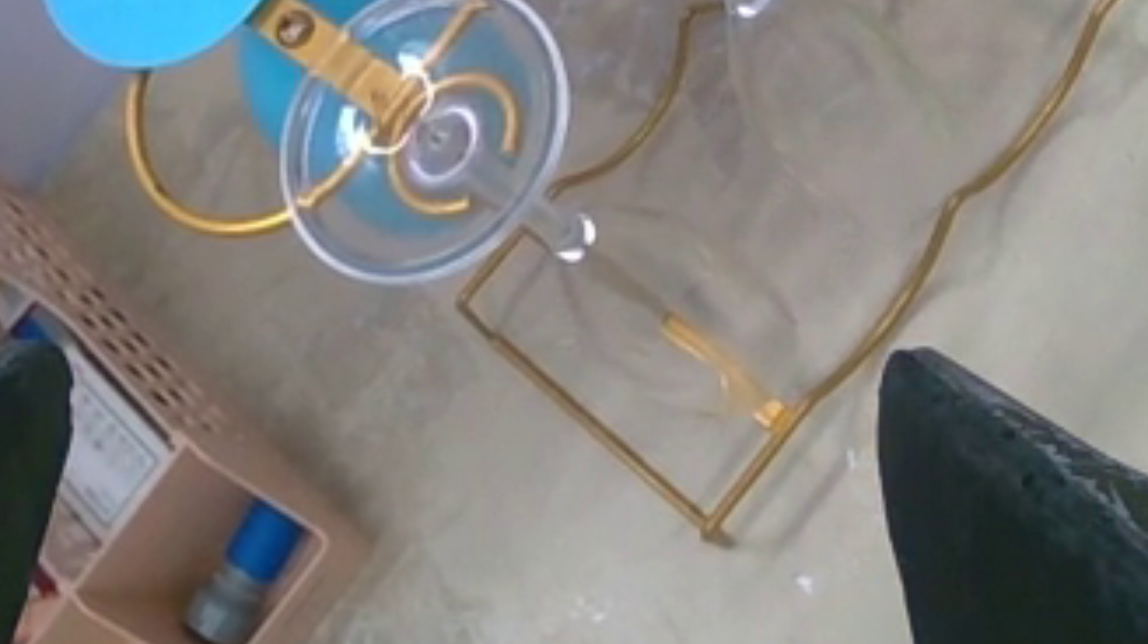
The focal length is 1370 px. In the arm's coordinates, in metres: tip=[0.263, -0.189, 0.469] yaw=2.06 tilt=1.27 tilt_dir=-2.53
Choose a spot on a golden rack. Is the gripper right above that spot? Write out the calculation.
Golden rack: at (316, 40)
Where the gripper would land: (956, 638)
Gap right in the image ~ -0.095 m
Gap up in the image ~ 0.117 m
Image right, in the arm's axes = (cos(yaw), sin(yaw)) = (cos(2.06), sin(2.06)) = (-0.470, 0.883)
Image up, in the arm's axes = (-sin(yaw), cos(yaw)) = (-0.883, -0.470)
Move = gap right * image right + gap up * image up = -0.095 * (-0.470, 0.883) + 0.117 * (-0.883, -0.470) = (-0.059, -0.139) m
New position = tip + move = (0.263, -0.189) + (-0.059, -0.139) = (0.204, -0.328) m
Distance to move = sqrt((-0.059)**2 + (-0.139)**2) = 0.151 m
Lined up (within 0.02 m)? 0.151 >= 0.02, so no
